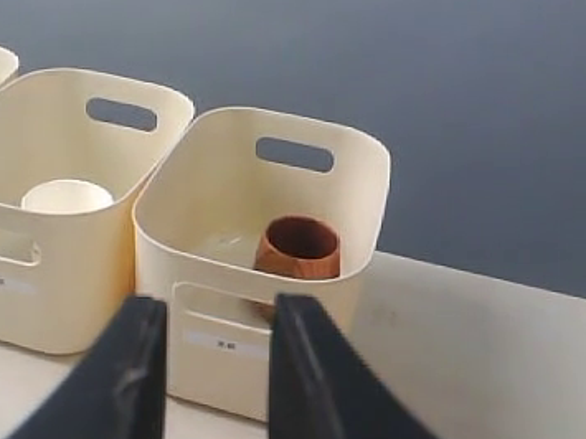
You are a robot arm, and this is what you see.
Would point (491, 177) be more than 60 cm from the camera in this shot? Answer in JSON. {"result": true}
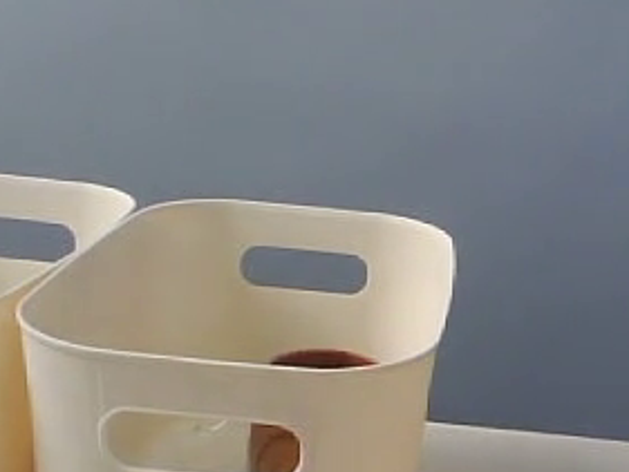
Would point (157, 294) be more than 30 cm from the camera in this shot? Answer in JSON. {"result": true}
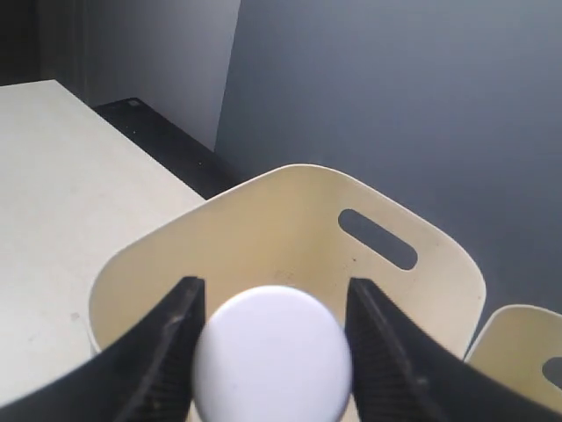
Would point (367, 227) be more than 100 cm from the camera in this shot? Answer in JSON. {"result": false}
